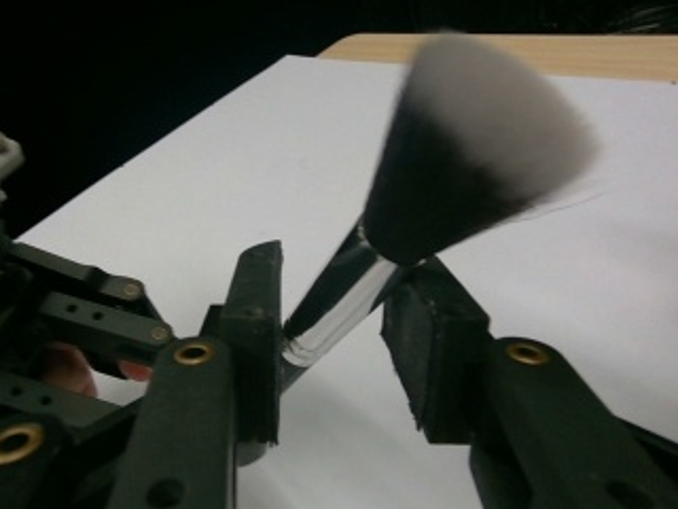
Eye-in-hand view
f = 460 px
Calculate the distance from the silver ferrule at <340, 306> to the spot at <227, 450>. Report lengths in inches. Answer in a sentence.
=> The distance is about 1.6in.
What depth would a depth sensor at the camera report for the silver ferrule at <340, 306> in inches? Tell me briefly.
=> Estimated at 3.4in.
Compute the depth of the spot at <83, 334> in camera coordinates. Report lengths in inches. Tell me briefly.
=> Roughly 6.3in from the viewpoint.
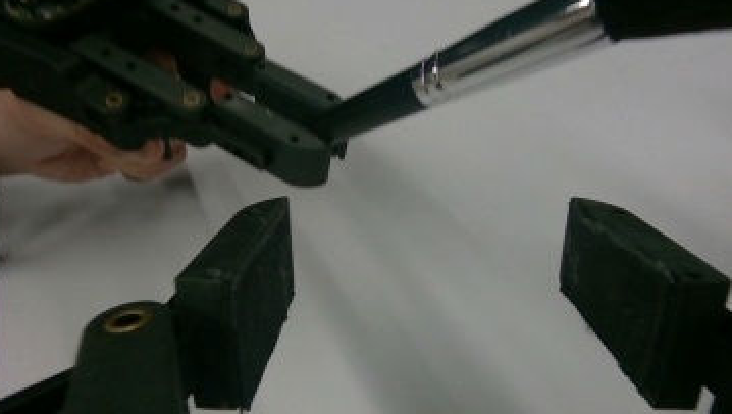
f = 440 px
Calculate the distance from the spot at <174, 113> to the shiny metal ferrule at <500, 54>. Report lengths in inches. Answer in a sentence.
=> The distance is about 4.2in.
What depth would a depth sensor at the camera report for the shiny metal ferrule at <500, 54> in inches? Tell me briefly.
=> Estimated at 3.6in.
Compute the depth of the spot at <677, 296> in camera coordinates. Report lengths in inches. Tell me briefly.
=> Roughly 2.5in from the viewpoint.
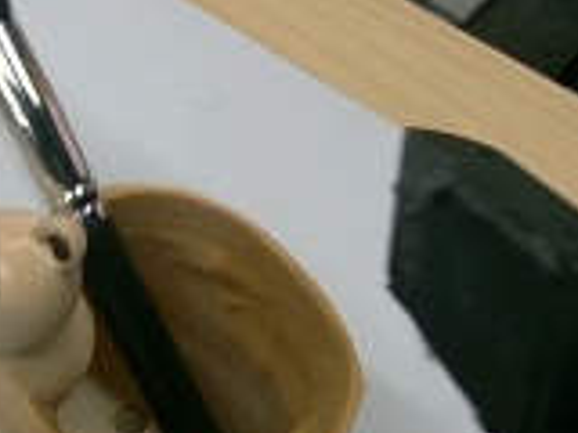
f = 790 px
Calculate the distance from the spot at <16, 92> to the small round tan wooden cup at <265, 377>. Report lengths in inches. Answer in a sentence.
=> The distance is about 4.0in.
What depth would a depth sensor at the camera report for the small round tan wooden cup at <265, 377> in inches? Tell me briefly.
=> Estimated at 8.3in.
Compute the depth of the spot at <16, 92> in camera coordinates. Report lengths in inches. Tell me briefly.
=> Roughly 5.9in from the viewpoint.
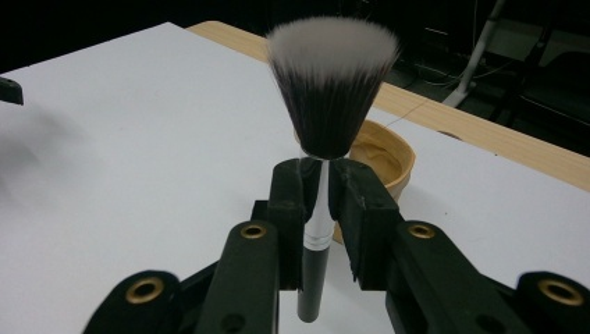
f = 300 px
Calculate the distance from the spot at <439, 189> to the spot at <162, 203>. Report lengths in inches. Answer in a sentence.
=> The distance is about 10.2in.
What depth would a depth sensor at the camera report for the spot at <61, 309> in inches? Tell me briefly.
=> Estimated at 8.3in.
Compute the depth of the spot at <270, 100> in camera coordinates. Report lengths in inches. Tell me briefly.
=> Roughly 15.6in from the viewpoint.
